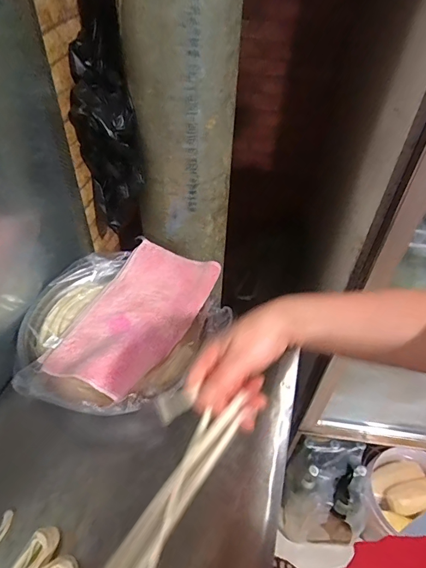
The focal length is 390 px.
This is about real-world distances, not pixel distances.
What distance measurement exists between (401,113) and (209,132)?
263 mm

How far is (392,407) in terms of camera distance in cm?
99.8

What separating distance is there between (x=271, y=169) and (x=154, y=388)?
767 mm

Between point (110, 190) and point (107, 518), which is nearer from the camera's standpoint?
point (107, 518)

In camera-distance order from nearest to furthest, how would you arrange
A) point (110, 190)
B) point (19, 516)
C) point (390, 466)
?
point (19, 516) → point (110, 190) → point (390, 466)

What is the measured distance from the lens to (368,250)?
24.93 inches

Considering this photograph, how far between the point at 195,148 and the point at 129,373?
335 millimetres

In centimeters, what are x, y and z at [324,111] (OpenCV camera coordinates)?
(29.8, -46.0, 105.0)

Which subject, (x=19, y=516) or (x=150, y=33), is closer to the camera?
(x=19, y=516)

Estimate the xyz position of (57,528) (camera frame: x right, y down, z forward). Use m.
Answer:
(-0.171, 0.268, 0.432)

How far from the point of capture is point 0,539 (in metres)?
0.425

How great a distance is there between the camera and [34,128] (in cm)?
49.9

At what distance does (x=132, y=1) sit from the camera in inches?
18.44

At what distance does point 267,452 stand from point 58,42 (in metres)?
0.596

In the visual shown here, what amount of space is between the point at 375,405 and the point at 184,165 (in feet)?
2.594

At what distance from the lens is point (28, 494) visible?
1.484 feet

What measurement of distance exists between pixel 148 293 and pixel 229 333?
10.38 inches

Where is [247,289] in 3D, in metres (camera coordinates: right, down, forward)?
(0.093, 0.014, 1.067)

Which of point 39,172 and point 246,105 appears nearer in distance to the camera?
point 39,172

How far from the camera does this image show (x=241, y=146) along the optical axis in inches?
41.22

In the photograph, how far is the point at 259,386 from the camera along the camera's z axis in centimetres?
36.3

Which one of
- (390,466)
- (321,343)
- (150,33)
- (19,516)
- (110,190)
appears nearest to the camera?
(321,343)

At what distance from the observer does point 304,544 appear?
43.30 inches
